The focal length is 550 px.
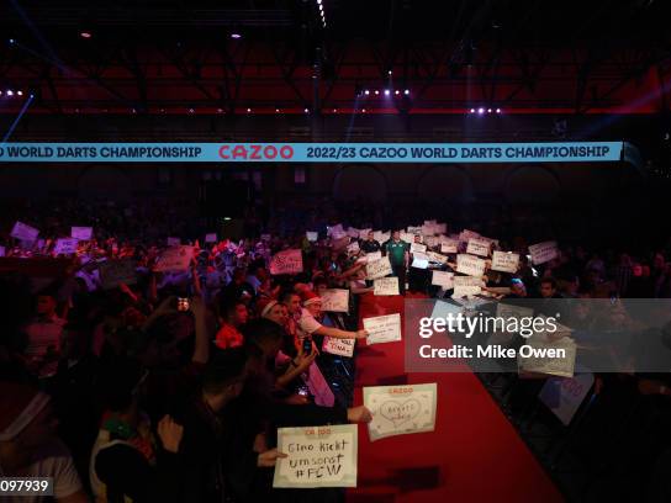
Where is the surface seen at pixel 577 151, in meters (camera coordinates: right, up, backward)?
(4.85, 2.01, -10.93)

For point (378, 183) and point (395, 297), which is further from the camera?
point (378, 183)

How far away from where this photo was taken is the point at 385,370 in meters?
7.44

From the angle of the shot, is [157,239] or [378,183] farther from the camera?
[378,183]

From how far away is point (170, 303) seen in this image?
5003mm

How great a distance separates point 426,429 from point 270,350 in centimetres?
119

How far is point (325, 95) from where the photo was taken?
24.9m

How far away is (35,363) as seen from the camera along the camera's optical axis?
201 inches

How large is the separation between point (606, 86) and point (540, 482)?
23580 millimetres

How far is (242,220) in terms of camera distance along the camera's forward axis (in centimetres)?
2034

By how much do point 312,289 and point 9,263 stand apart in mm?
5257

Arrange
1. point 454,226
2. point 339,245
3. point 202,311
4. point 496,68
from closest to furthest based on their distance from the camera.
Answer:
point 202,311 → point 339,245 → point 496,68 → point 454,226

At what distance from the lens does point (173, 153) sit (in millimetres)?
11172

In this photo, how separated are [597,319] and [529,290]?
42.2 inches

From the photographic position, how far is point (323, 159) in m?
11.5

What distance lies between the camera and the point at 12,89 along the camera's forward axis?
825 inches

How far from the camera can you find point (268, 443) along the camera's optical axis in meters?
3.25

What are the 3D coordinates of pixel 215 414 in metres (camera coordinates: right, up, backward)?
(-0.59, -0.80, -2.69)

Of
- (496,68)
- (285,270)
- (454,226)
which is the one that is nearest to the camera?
(285,270)

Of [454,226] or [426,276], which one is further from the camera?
[454,226]

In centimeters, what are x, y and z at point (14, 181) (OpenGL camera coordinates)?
(-1537, 333, -2616)

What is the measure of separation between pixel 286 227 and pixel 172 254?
15.7 meters

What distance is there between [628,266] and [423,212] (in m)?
11.7
